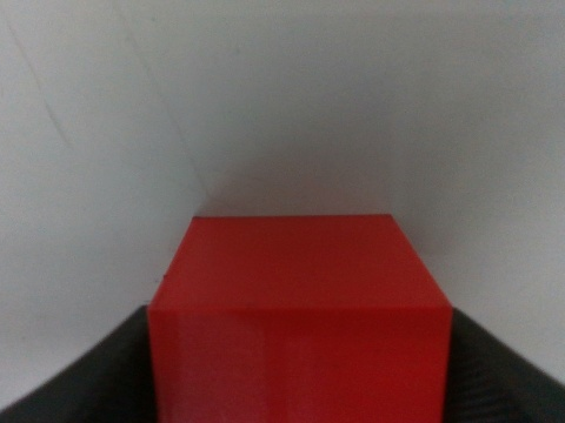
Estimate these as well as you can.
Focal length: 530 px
- From the camera, how far is the point at (238, 276)?
A) 14.5 centimetres
B) 20.7 centimetres
C) 10.1 centimetres
D) 7.1 centimetres
- C) 10.1 centimetres
- Report the depth value at the point at (144, 156).
A) 12.8 centimetres
B) 8.8 centimetres
- A) 12.8 centimetres
- Does the camera see the point at (327, 394) at a greater distance than the point at (520, 163)?
A) No
B) Yes
- A) No
- Depth of the point at (198, 159) from the viewer?
A) 12.9 centimetres
B) 20.7 centimetres
- A) 12.9 centimetres
